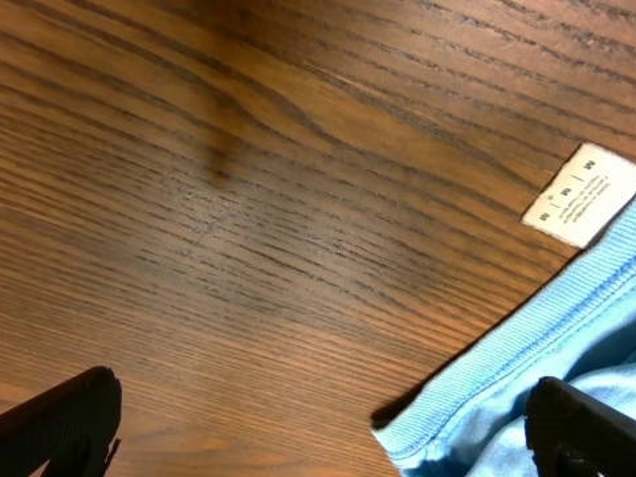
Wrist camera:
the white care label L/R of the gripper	right
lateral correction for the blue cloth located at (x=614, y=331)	right
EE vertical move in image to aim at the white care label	up
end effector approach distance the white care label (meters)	0.040
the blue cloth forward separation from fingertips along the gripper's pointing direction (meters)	0.044
